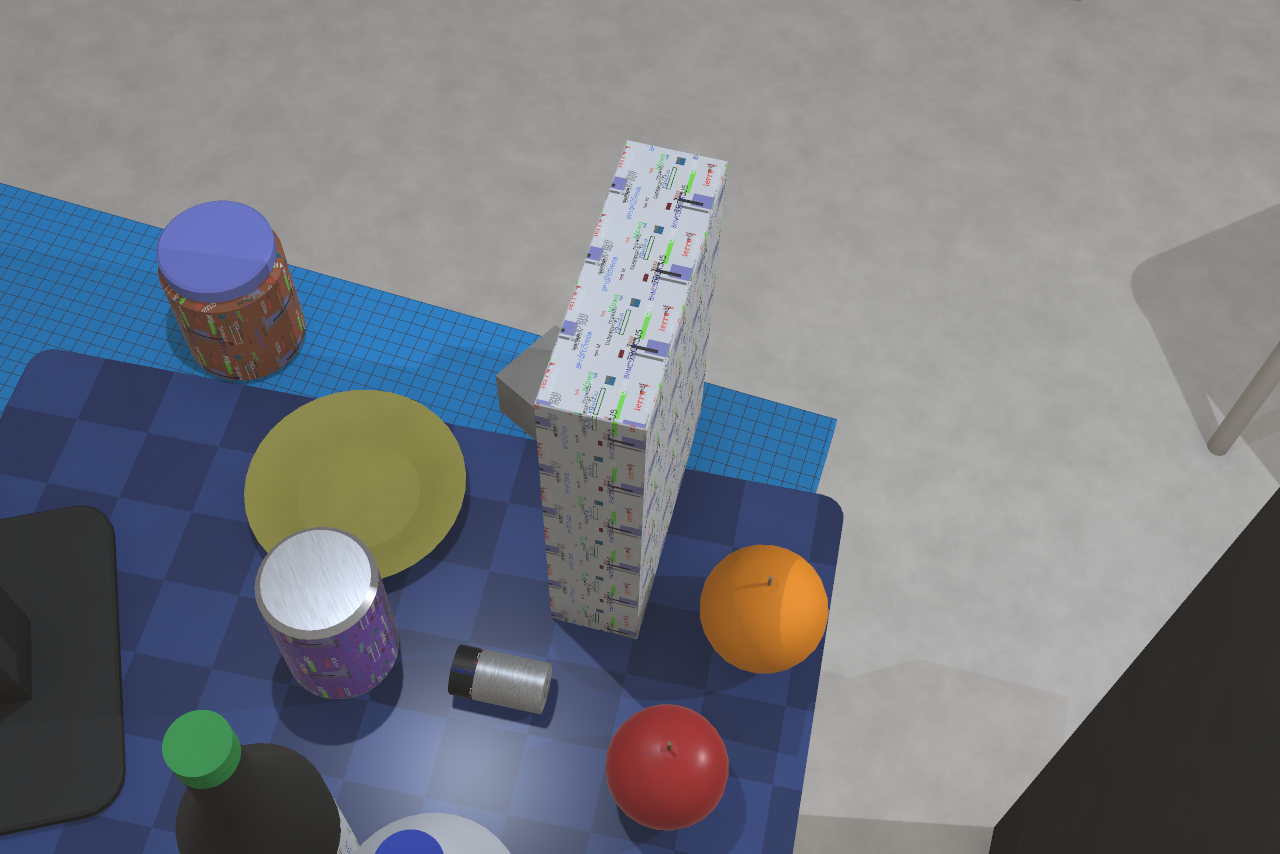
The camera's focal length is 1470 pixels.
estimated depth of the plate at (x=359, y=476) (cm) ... 103.7
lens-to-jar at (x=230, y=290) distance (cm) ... 98.7
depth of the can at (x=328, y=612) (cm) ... 87.0
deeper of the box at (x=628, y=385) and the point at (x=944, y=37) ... point at (x=944, y=37)
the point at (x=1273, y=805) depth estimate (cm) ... 83.0
